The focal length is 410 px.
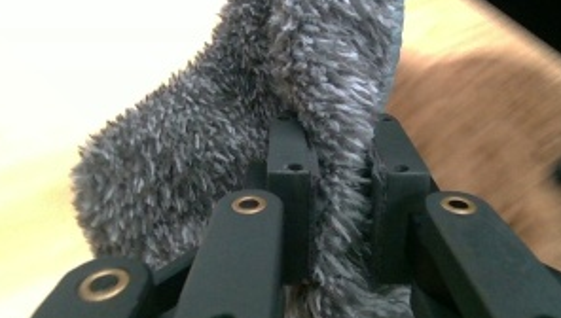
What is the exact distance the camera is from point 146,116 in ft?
0.44

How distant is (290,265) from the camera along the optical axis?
89 millimetres

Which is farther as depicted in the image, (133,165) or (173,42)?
(173,42)

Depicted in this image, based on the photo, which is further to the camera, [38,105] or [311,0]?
[38,105]

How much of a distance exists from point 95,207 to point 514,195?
21.9 centimetres

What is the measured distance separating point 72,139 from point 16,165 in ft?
0.12

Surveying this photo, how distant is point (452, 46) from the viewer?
43.5 cm

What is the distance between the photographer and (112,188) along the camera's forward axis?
127mm

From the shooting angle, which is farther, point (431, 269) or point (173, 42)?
point (173, 42)

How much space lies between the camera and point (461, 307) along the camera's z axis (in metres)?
0.06

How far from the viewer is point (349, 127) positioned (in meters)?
0.10

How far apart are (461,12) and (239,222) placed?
19.92 inches

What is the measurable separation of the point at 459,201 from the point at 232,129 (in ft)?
0.23

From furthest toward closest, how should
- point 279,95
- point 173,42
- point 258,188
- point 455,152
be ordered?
point 173,42 → point 455,152 → point 279,95 → point 258,188

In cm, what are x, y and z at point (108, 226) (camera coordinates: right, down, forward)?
(-5.0, 2.0, 12.5)

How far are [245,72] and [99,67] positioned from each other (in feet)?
0.79

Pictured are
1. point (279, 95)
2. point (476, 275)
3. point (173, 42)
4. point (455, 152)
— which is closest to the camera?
point (476, 275)

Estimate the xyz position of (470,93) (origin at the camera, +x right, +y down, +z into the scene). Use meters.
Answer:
(0.116, -0.040, 0.242)

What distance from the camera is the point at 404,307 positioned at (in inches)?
3.55

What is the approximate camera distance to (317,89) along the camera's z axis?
0.326 feet

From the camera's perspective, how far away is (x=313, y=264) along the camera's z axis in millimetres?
92

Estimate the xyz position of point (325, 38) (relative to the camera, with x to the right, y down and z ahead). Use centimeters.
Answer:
(1.1, -3.0, 10.2)

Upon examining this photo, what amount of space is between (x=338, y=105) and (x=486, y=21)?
1.560ft
